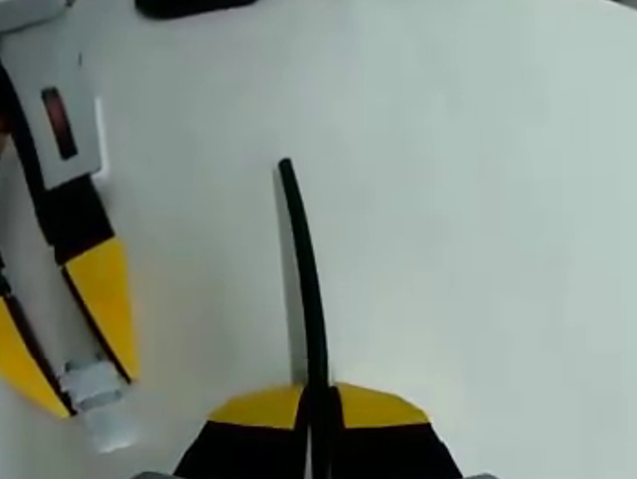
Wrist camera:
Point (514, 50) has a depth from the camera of 234 millimetres.
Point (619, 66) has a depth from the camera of 255 millimetres.
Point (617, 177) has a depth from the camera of 186 millimetres.
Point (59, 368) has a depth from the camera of 120 millimetres.
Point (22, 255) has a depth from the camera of 139 millimetres.
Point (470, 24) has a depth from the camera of 245 millimetres.
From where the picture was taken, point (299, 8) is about 235 millimetres away.
